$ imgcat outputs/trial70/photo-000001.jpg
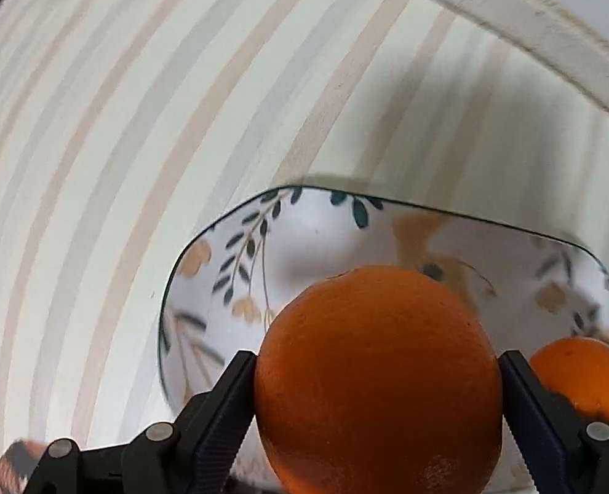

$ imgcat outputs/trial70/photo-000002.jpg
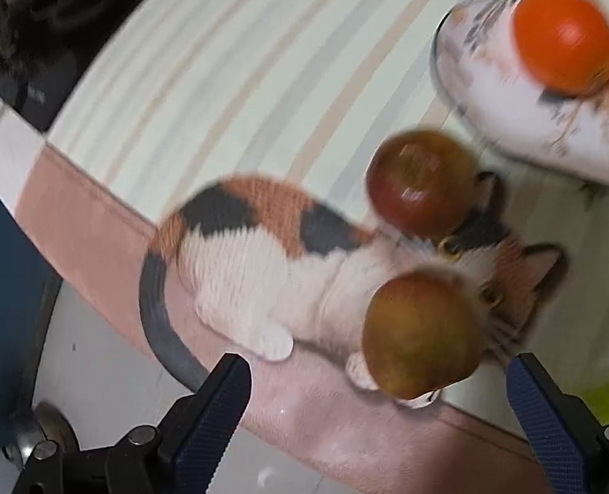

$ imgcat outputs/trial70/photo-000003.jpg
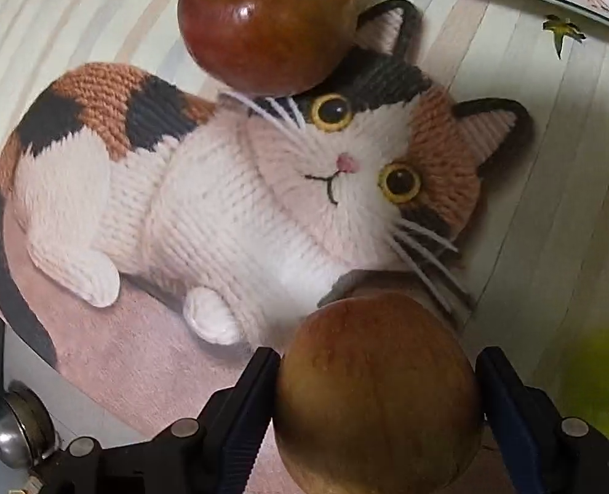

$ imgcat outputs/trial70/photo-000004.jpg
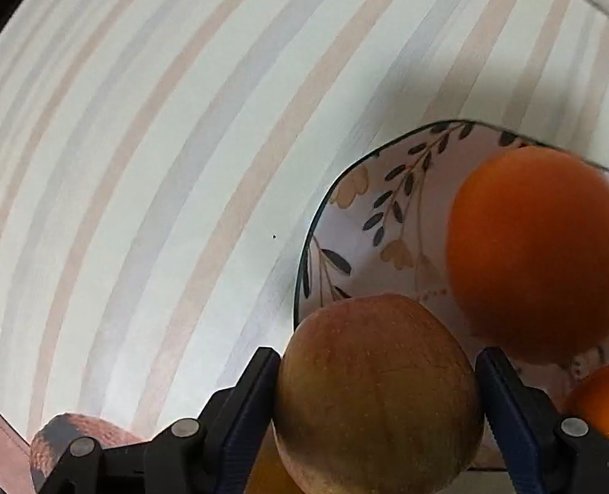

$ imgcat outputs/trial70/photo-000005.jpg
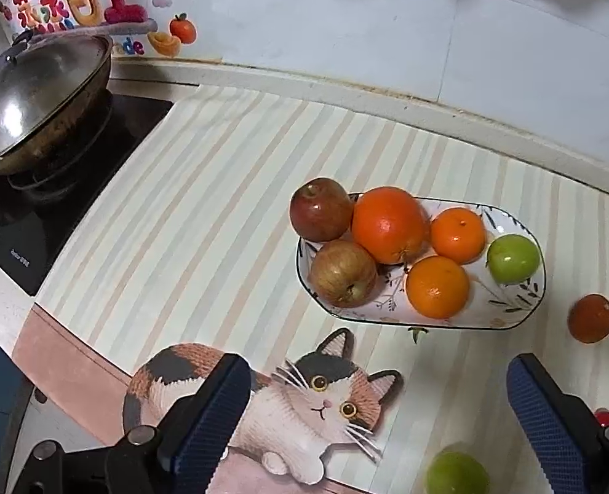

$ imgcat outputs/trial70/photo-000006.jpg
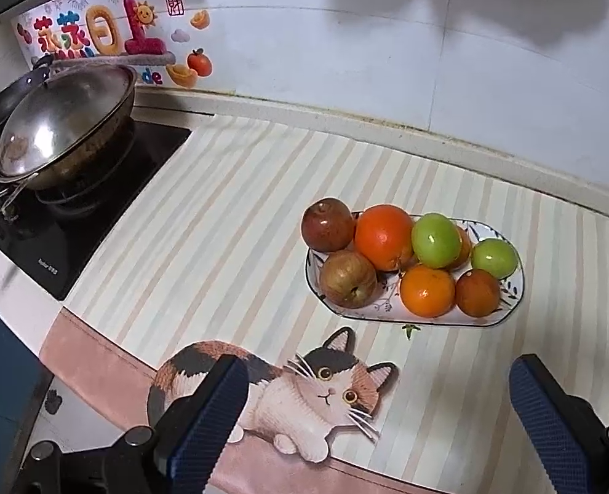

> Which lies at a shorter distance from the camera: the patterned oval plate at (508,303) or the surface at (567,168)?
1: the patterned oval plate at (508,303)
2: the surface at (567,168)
1
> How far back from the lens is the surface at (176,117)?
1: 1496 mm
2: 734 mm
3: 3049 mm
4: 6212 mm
2
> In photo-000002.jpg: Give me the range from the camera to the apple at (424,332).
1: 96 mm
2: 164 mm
2
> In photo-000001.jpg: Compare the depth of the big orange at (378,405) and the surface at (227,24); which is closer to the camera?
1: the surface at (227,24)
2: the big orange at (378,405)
2
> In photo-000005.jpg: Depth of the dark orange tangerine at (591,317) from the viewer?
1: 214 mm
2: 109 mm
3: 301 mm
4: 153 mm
3
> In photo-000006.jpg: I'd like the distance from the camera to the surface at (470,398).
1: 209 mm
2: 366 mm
2
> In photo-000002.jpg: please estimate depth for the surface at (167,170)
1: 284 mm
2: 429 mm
1
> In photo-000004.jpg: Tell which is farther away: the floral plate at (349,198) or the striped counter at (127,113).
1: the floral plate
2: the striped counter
2
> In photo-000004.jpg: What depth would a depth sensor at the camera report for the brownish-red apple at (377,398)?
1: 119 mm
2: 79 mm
2
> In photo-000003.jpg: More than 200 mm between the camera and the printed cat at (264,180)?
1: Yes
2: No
2
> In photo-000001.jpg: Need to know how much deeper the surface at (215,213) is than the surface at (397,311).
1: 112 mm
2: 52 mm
1
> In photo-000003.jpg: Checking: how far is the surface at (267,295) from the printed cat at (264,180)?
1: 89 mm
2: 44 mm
2
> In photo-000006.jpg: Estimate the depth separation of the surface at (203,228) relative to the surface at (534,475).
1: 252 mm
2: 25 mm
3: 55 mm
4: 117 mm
1
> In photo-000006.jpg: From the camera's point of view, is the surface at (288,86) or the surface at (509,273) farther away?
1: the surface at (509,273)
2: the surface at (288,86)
2
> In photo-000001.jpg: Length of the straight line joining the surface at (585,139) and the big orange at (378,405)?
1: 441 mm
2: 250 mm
2
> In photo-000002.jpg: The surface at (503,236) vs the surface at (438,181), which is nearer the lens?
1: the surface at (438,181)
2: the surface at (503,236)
1
